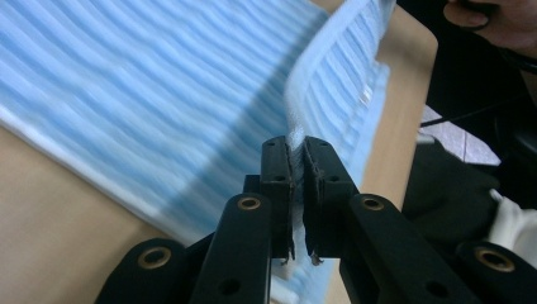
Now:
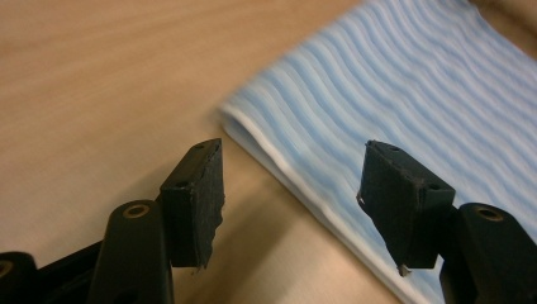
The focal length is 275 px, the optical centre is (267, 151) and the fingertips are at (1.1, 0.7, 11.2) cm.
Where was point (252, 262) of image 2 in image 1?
out of view
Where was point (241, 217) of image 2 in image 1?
out of view
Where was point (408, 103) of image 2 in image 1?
[172, 40]
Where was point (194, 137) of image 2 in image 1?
out of view
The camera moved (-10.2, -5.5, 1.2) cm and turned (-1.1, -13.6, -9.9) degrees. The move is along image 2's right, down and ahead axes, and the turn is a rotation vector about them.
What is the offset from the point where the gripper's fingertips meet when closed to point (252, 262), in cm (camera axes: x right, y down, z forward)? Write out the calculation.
Match in image 1: out of view, so can't triangulate
Depth by eye ~ 12.0 cm
Right of the camera = (x - centre x) * depth / focal length = (252 - 267) * 12.0 / 275 = -0.7 cm
Down from the camera = (y - centre y) * depth / focal length = (262 - 151) * 12.0 / 275 = 4.8 cm
From the fingertips = (right, down, depth) - fingertips = (-0.7, 4.8, 12.0) - (1.1, 0.7, 11.2) = (-1.8, 4.1, 0.8) cm
If I closed now, would that point be between the fingertips? no
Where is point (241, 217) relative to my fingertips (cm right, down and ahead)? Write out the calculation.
Match in image 1: out of view, so can't triangulate
Depth by eye ~ 12.7 cm
Right of the camera = (x - centre x) * depth / focal length = (241 - 267) * 12.7 / 275 = -1.2 cm
Down from the camera = (y - centre y) * depth / focal length = (217 - 151) * 12.7 / 275 = 3.0 cm
From the fingertips = (right, down, depth) - fingertips = (-1.2, 3.0, 12.7) - (1.1, 0.7, 11.2) = (-2.3, 2.3, 1.5) cm
If I closed now, would that point be between the fingertips? no
